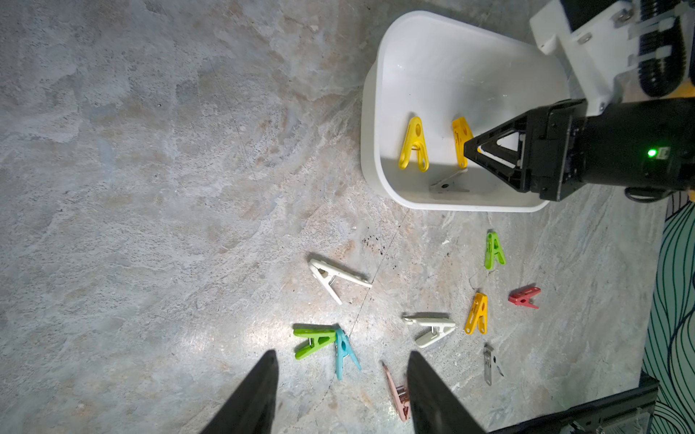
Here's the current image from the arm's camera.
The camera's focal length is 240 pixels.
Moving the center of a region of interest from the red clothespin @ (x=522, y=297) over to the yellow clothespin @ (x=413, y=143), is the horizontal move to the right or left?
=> Left.
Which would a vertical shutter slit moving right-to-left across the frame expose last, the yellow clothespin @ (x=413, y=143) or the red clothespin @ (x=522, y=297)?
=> The yellow clothespin.
